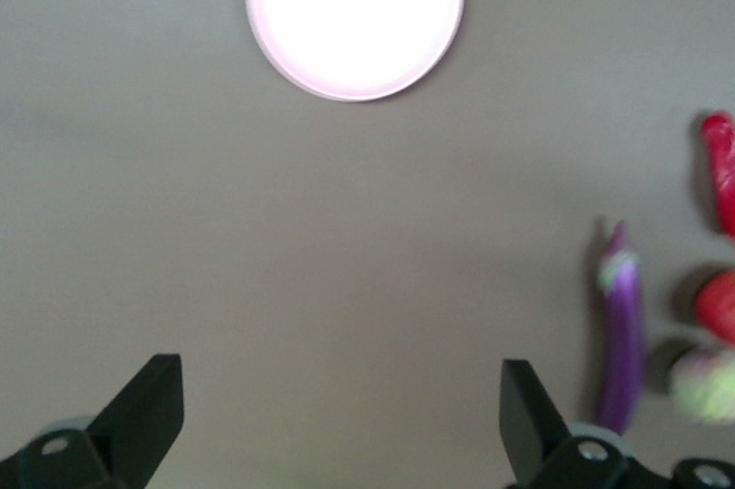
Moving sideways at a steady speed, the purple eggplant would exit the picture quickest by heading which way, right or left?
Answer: Right
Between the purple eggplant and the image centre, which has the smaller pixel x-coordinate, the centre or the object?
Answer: The centre
